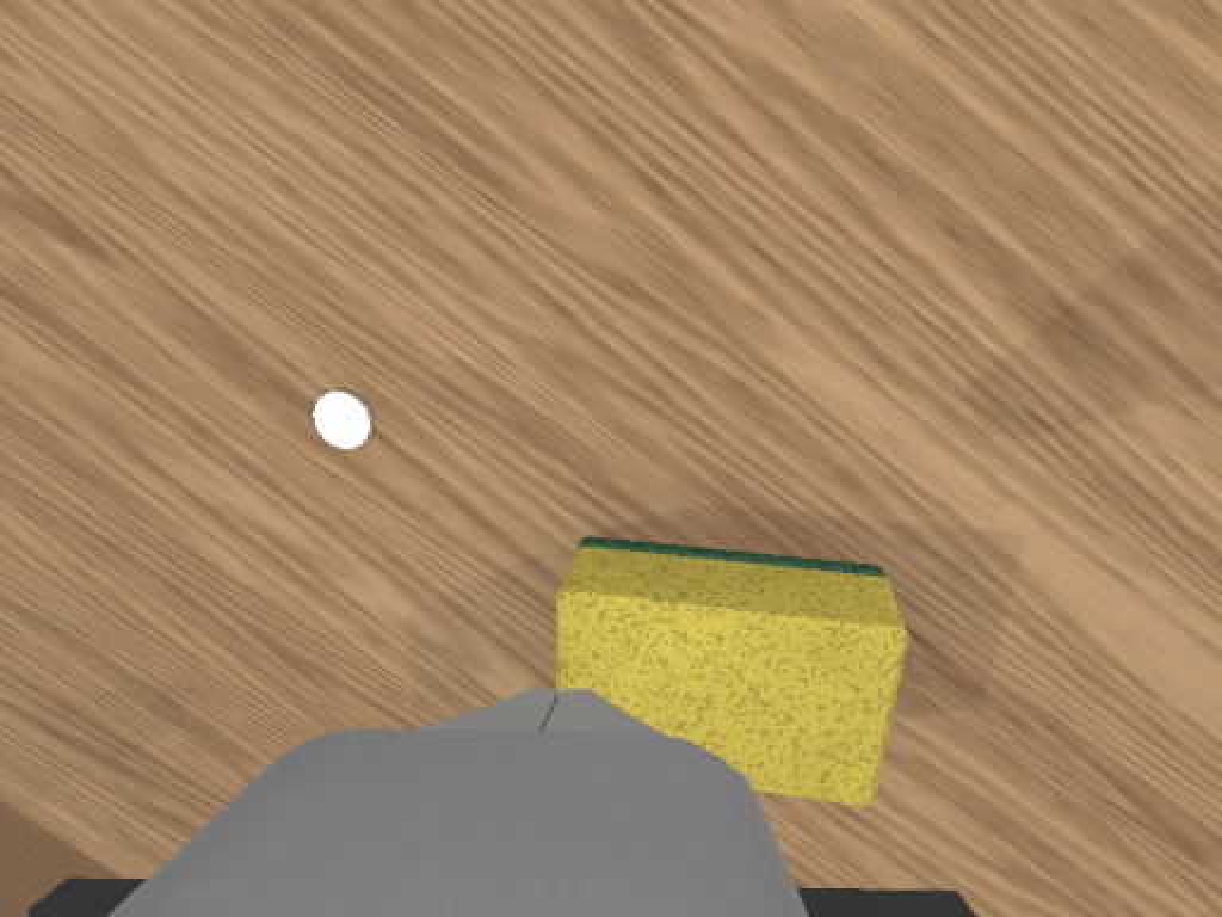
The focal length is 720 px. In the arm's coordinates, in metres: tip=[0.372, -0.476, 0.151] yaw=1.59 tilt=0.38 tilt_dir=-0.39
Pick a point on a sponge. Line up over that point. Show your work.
Sponge: pixel (741, 657)
Spot straight below the gripper: (627, 519)
Error right in the image ≈ 0.037 m
Error up in the image ≈ -0.021 m
Image right, in the arm's axes = (cos(yaw), sin(yaw)) = (cos(1.59), sin(1.59)) = (-0.019, 1.000)
Image up, in the arm's axes = (-sin(yaw), cos(yaw)) = (-1.000, -0.019)
Move = error right × image right + error up × image up = 0.037 × (-0.019, 1.000) + (-0.021) × (-1.000, -0.019) = (0.020, 0.037) m
New position = tip + move = (0.372, -0.476) + (0.020, 0.037) = (0.392, -0.439) m
Distance to move = √(0.020² + 0.037²) = 0.042 m
Already lined up (within 0.02 m)? 0.042 ≥ 0.02, so no
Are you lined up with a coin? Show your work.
Coin: pixel (342, 419)
Spot straight below the gripper: (627, 519)
Error right in the image ≈ -0.092 m
Error up in the image ≈ 0.029 m
Image right, in the arm's axes = (cos(yaw), sin(yaw)) = (cos(1.59), sin(1.59)) = (-0.019, 1.000)
Image up, in the arm's axes = (-sin(yaw), cos(yaw)) = (-1.000, -0.019)
Move = error right × image right + error up × image up = -0.092 × (-0.019, 1.000) + 0.029 × (-1.000, -0.019) = (-0.027, -0.093) m
New position = tip + move = (0.372, -0.476) + (-0.027, -0.093) = (0.345, -0.569) m
Distance to move = √((-0.027)² + (-0.093)²) = 0.097 m
Lined up (within 0.02 m)? 0.097 ≥ 0.02, so no
